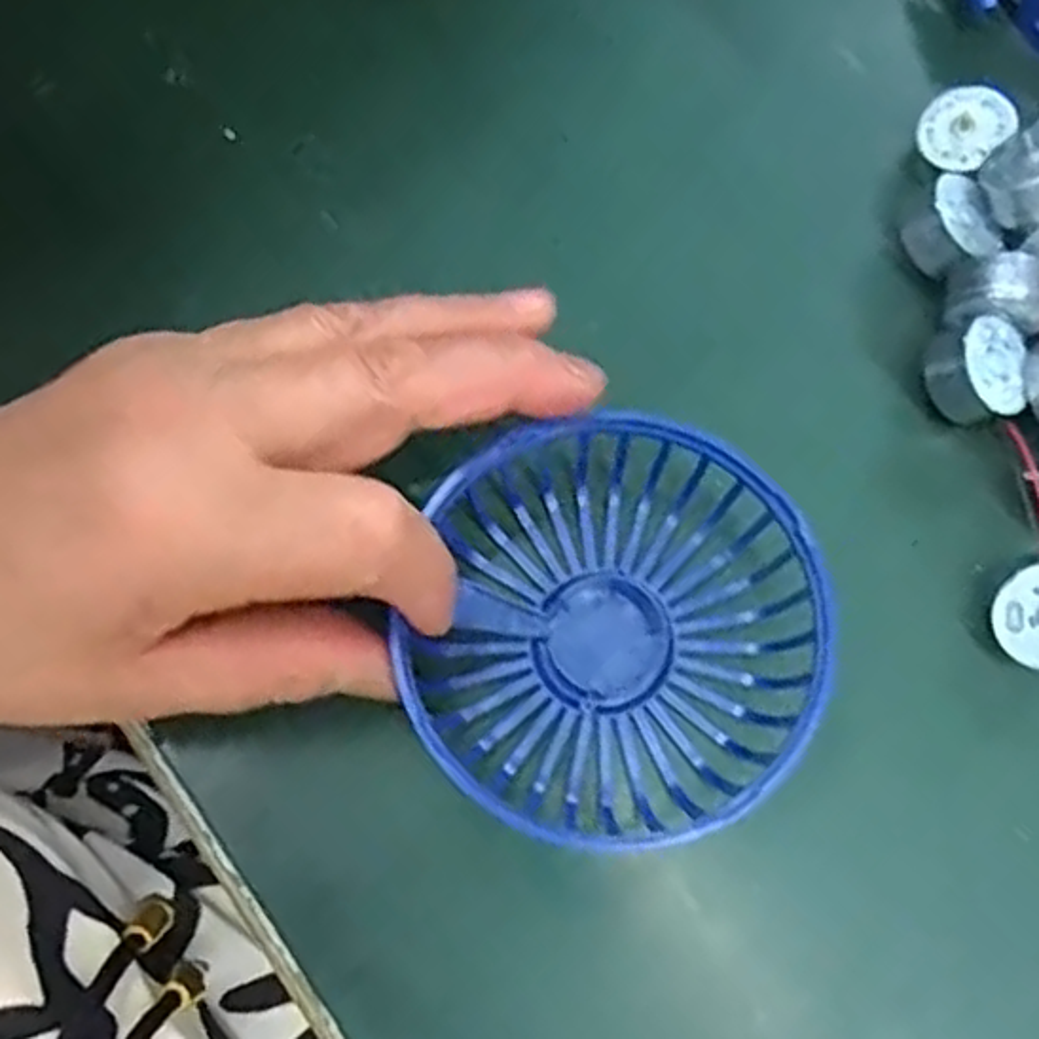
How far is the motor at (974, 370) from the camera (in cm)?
25.9
